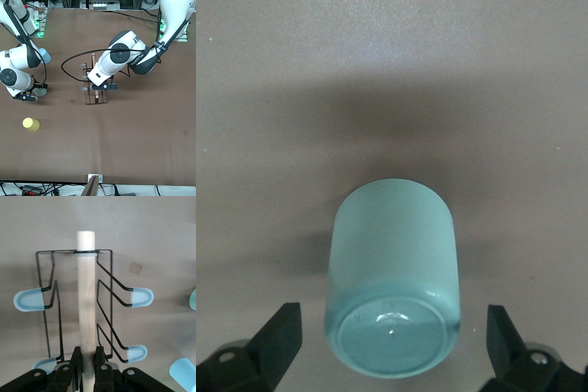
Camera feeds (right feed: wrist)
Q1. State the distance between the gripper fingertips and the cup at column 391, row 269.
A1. 0.050 m

